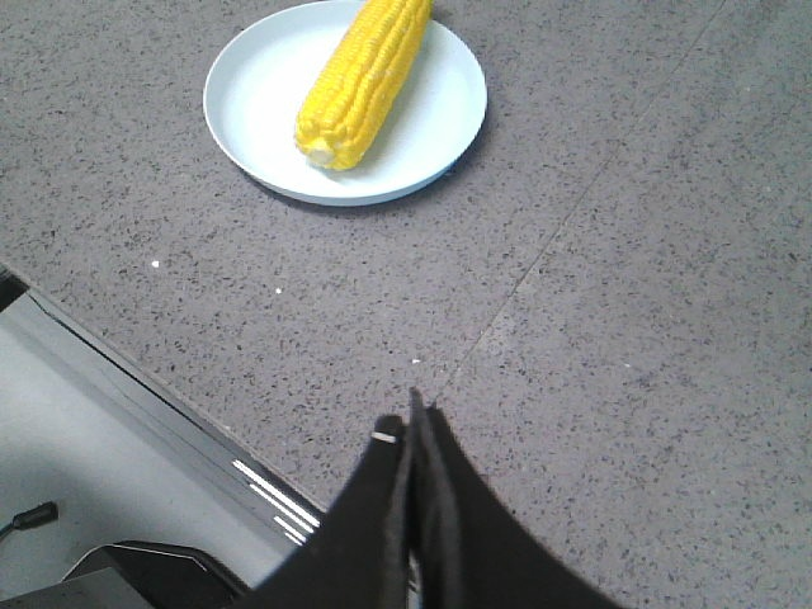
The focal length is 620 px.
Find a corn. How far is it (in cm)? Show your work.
Position in the image: (348, 104)
Edges: (328, 59), (396, 94)
Size in the image = sqrt((396 - 328)^2 + (94 - 59)^2) = 76 px
True size: about 4.6 cm
Distance from the camera = focal length * true size / size in the image = 620 * 4.6 / 76 = 37.5 cm
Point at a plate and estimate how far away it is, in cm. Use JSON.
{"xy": [260, 79], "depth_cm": 43.4}
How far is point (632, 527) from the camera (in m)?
0.293
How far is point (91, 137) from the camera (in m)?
0.410
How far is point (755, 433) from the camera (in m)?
0.317
